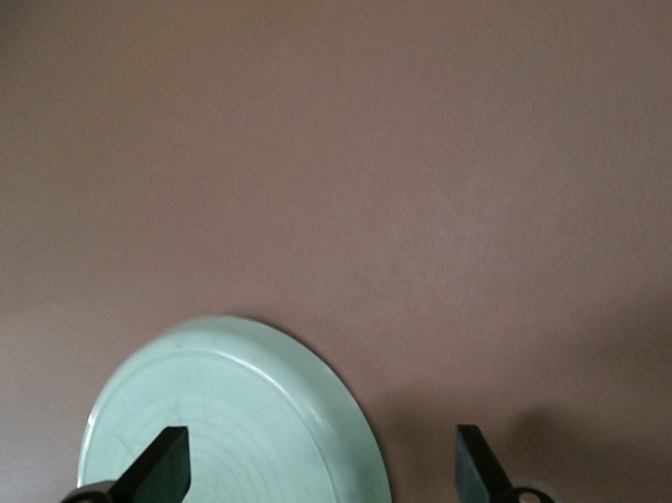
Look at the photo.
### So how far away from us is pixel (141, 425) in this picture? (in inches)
9.6 in or so.

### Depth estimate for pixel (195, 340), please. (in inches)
Around 9.0 in.

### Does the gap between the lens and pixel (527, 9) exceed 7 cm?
yep

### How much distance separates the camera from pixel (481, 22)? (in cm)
It's roughly 17.9 cm from the lens.

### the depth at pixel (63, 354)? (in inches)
Estimated at 13.5 in.

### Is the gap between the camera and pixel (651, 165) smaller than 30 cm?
yep

